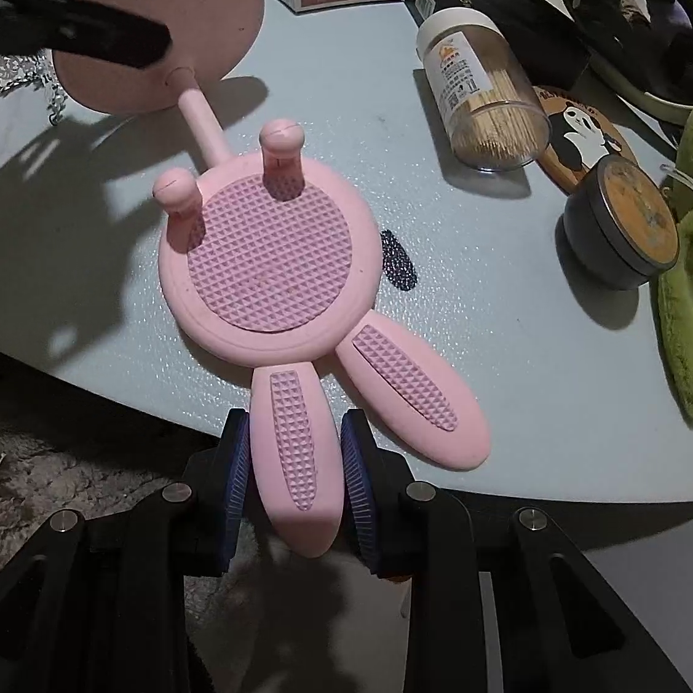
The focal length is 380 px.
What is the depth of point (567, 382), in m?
0.136
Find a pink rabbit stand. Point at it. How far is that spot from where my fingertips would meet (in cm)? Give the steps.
Where the fingertips would meet: pixel (300, 429), depth ≈ 12.9 cm
Pink rabbit stand: pixel (270, 247), depth ≈ 12.2 cm
Ahead = object depth - fingertip depth = 12.2 - 12.9 = -0.7 cm
Right of the fingertips ≈ -1.0 cm
Down from the fingertips ≈ -6.2 cm
Straight-line distance = √(ahead² + right² + down²) = √((-0.7)² + (-1.0)² + (-6.2)²) = 6.3 cm
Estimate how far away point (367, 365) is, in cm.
12.1
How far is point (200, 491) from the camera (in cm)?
8.0
